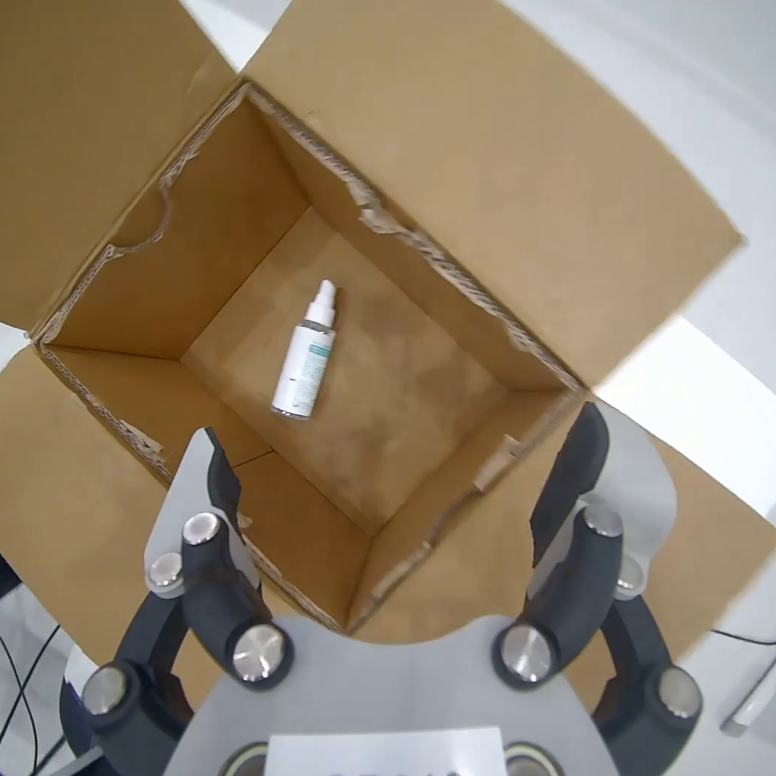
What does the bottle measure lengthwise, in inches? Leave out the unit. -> 5.6
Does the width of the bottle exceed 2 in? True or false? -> false
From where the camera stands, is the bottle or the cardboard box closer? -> cardboard box
